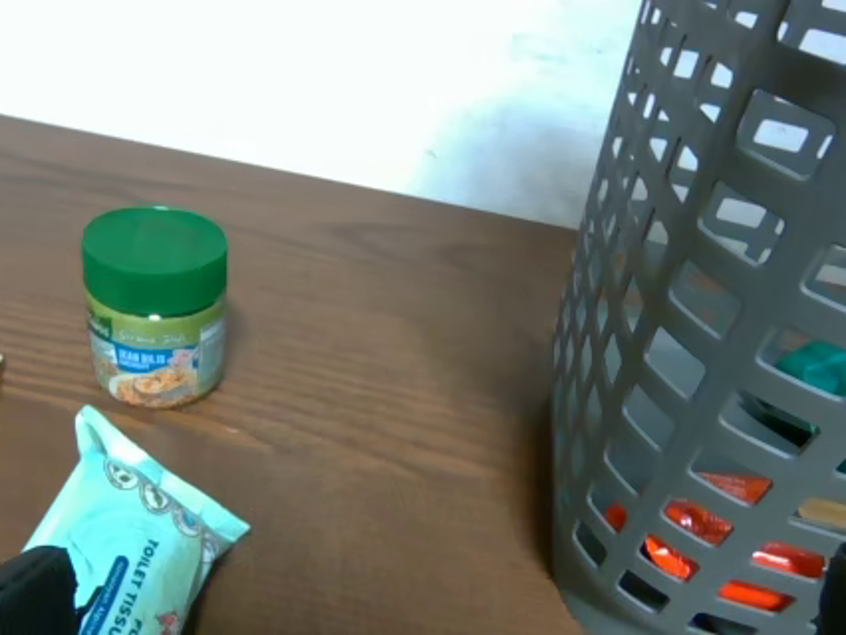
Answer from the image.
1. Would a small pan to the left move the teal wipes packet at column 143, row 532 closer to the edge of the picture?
no
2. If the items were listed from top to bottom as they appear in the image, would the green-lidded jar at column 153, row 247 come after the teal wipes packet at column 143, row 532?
no
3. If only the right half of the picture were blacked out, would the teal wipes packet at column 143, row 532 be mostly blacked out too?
no
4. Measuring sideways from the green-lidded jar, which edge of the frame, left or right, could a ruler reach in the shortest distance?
left
